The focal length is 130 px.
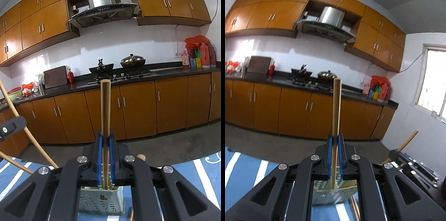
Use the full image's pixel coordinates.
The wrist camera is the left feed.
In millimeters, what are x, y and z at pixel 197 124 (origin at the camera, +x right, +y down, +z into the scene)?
(1178, 208, 1388)

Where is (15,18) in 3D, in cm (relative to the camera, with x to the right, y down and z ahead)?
(-152.2, -146.6, 113.5)

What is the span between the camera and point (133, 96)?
4.283ft

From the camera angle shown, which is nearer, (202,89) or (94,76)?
(202,89)

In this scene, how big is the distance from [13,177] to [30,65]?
2.095m

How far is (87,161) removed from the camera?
0.078 meters

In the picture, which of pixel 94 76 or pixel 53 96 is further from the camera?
pixel 94 76

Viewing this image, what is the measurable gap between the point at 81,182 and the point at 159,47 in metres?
1.960

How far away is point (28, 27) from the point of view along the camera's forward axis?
1.215 metres

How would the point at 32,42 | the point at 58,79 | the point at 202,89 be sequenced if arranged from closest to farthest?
1. the point at 202,89
2. the point at 32,42
3. the point at 58,79

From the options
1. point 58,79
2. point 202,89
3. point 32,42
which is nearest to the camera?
point 202,89

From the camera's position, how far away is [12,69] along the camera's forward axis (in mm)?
1835

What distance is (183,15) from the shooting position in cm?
106.2

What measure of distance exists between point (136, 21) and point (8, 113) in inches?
90.12

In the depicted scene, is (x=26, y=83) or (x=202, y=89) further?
(x=26, y=83)

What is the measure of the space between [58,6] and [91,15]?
52.5cm

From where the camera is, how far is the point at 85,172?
0.237 ft

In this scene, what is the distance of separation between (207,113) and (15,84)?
3.322 meters

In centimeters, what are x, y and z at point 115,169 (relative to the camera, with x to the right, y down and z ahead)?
(0.3, 3.8, 7.5)

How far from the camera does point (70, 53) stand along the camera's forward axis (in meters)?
1.710

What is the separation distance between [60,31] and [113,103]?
3.727 ft

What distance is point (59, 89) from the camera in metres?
1.492

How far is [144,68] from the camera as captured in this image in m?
1.705
